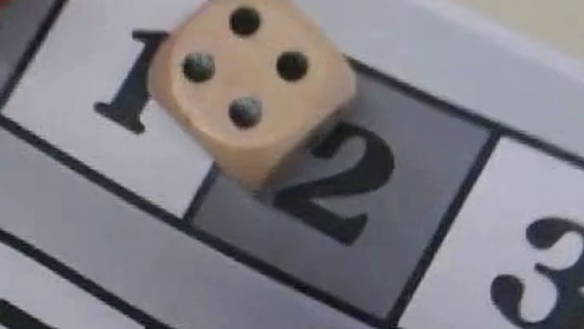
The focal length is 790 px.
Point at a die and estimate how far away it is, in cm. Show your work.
Position in the image: (258, 86)
Edge pixels: (190, 14), (309, 139)
Span in pixels = √((309 − 190)² + (139 − 14)²) = 173 px
Physical span ≈ 3.1 cm
Distance from the camera = focal length × physical span / span in pixels = 790 × 3.1 / 173 = 14.2 cm
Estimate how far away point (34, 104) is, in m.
0.168
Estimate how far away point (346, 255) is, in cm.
15.9
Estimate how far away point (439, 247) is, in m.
0.157
